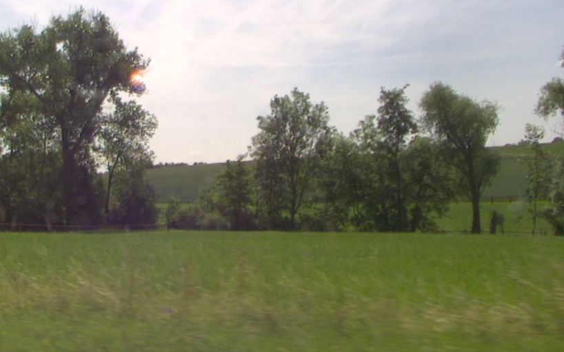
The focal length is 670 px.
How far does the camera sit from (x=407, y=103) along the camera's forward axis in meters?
77.4

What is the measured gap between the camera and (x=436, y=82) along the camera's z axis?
7240 cm

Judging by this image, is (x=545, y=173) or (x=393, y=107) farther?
(x=393, y=107)

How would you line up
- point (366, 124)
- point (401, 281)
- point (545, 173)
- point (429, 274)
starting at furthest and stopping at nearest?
point (366, 124) > point (545, 173) > point (429, 274) > point (401, 281)

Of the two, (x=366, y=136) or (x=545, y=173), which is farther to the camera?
(x=366, y=136)

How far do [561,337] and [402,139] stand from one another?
236ft

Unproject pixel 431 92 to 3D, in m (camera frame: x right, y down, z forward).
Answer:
(14.54, -8.07, 72.68)

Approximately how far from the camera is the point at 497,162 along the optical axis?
221ft

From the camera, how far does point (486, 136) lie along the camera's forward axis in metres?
79.1

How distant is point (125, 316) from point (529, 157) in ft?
229

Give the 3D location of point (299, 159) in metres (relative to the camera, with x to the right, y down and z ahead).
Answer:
(1.70, -1.80, 80.90)

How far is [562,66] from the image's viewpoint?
71.5 metres

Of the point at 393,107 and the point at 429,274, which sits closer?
the point at 429,274

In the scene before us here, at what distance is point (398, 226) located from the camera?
75328 millimetres

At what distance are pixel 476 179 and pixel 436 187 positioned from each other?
4213 millimetres

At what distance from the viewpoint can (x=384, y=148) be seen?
74.4 metres

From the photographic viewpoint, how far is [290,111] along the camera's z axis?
80.3m

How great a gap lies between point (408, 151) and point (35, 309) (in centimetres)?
6694

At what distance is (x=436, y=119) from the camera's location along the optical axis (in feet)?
243

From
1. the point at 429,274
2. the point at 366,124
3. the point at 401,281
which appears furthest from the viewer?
the point at 366,124

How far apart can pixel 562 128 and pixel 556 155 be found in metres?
3.18

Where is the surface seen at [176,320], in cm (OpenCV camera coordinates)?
(-109, 143, 680)

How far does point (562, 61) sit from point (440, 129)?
39.7 ft
